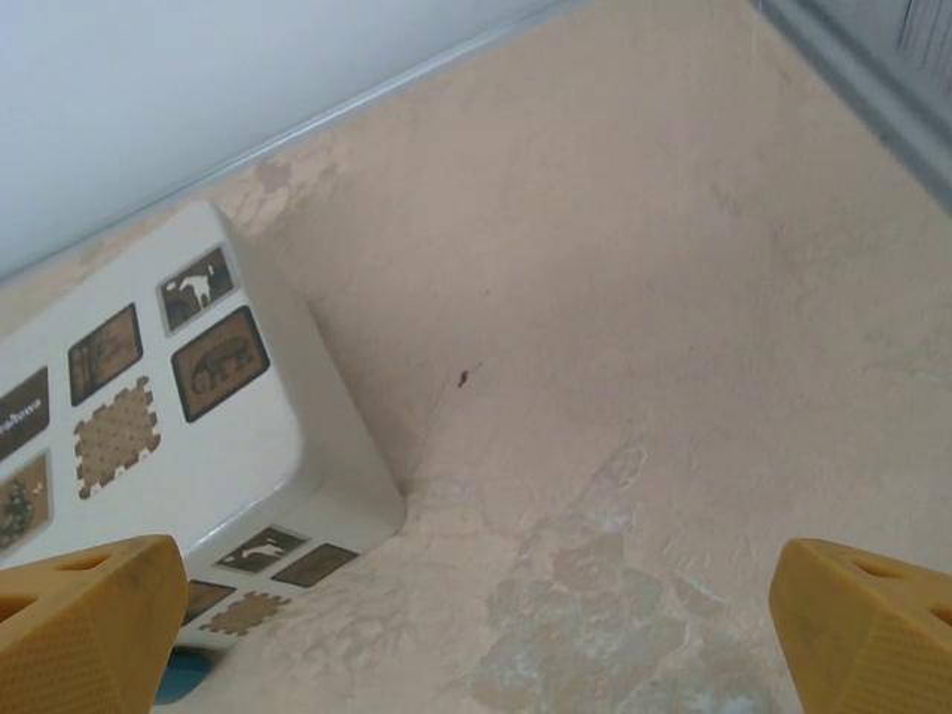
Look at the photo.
* **the blue padlock lateral displacement from the gripper axis (mm):** 124 to the left
* **end effector tip to the box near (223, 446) distance (mm):** 145
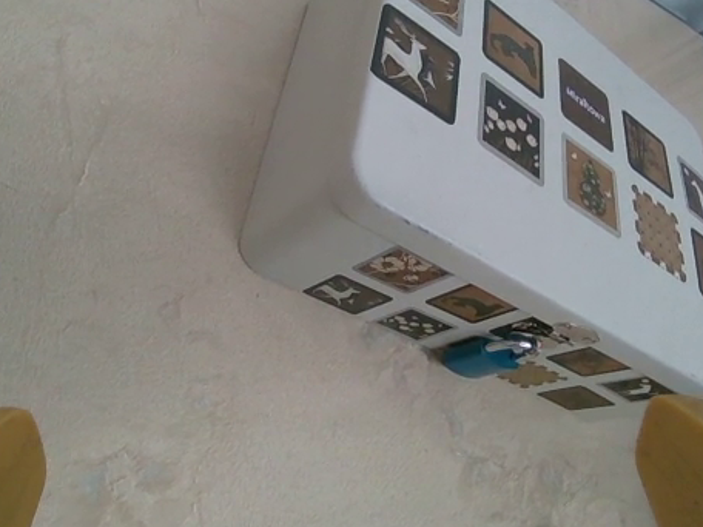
* **the padlock near (481, 356) lateral displacement from the gripper axis (mm):** 66 to the right
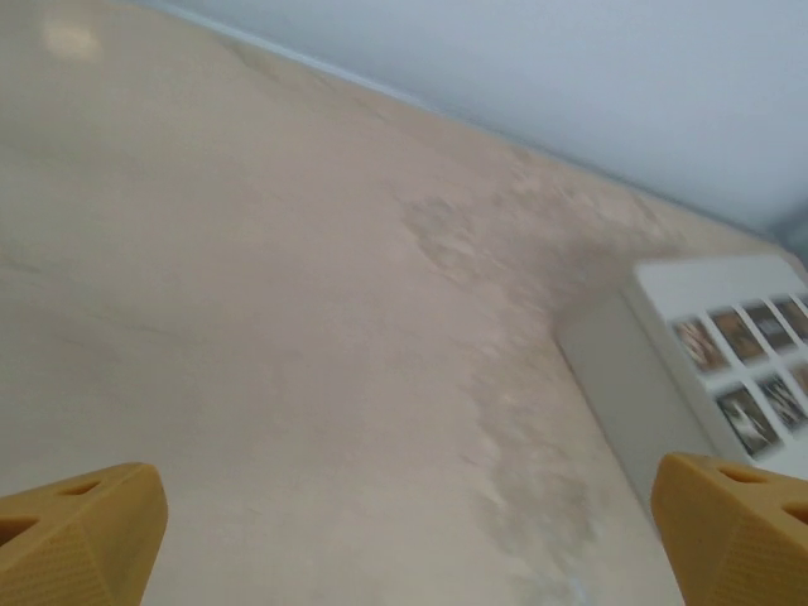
* **the box near (707, 366) lateral displacement from the gripper axis (mm):** 184 to the right
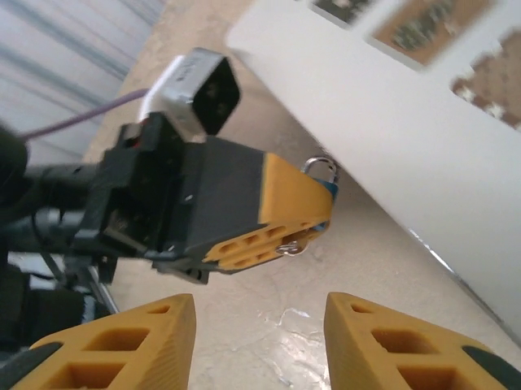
* **the padlock near (332, 187) lateral displacement from the gripper axis (mm):** 38 to the right
